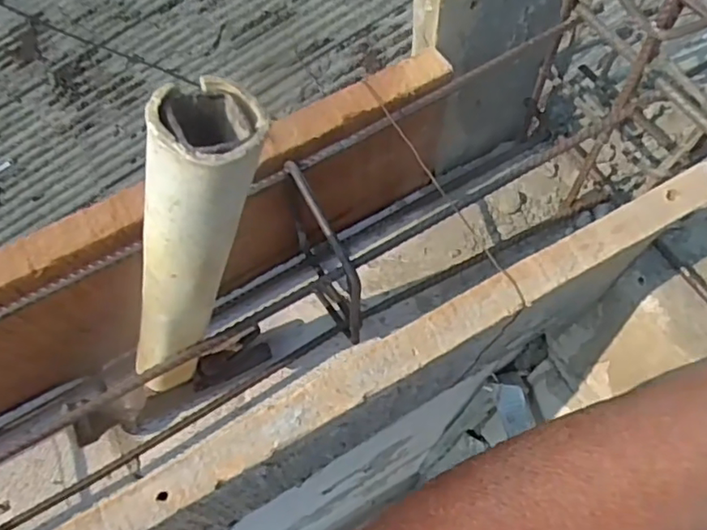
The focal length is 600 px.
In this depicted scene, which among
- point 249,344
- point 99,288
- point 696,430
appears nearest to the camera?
point 696,430

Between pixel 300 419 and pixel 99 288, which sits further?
pixel 99 288

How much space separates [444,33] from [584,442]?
0.20 m

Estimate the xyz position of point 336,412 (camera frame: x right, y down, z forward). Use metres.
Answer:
(-0.007, 0.057, 0.232)

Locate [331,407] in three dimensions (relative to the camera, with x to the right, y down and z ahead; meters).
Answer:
(-0.009, 0.055, 0.233)

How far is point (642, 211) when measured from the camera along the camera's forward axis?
0.874 feet

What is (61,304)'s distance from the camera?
11.38 inches

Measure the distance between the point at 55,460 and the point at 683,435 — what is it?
32.5 centimetres

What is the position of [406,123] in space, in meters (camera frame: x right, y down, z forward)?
(0.028, -0.075, 0.318)

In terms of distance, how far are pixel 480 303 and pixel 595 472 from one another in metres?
0.08

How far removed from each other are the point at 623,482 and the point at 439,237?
8.12 inches

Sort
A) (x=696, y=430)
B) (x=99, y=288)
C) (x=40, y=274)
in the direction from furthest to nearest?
(x=99, y=288)
(x=40, y=274)
(x=696, y=430)

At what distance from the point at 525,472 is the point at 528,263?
0.280 ft

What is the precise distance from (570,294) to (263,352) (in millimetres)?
186

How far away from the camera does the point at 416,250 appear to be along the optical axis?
0.40 meters

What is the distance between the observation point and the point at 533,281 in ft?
0.83

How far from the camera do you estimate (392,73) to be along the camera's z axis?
303mm

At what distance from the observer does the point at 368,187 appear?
0.37 m

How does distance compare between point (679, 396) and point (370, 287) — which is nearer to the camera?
point (679, 396)

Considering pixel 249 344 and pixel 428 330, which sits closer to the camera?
pixel 428 330

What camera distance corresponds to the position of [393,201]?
40.1cm

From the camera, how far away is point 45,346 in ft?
1.05

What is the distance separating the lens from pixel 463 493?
0.25 m
